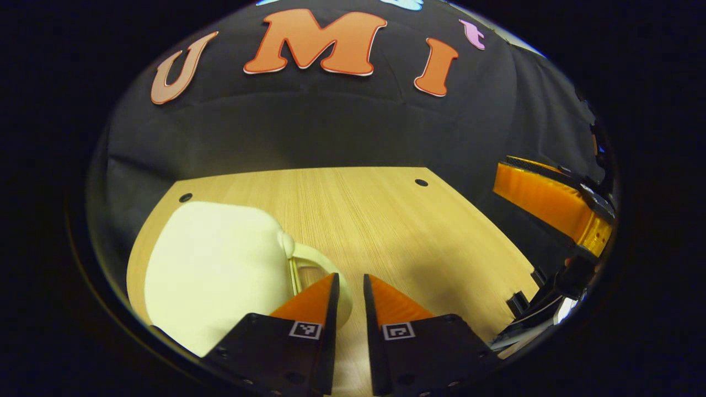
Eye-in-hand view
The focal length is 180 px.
Figure out whether the bench at pixel (386, 220) or the spot at pixel (413, 124) is nearer the camera.
bench at pixel (386, 220)
Given the spot at pixel (448, 309) and the spot at pixel (460, 89), return the one farther from the camera.
spot at pixel (460, 89)
In this image, which is closer: the spot at pixel (368, 73) or the spot at pixel (469, 263)?
spot at pixel (469, 263)
How far into the scene is the spot at pixel (430, 229), counting from the camera in cm? Digits only.
43.9
Distance, the spot at pixel (413, 124) to the bench at pixel (386, 220) in cm? Digits only.
41.7
Can you measure the spot at pixel (448, 309) to the spot at pixel (368, 73) in cm? Digits only.
70.6
Estimate how far from the lens the spot at pixel (362, 203) is. Give it in cm. Digits only.
50.8
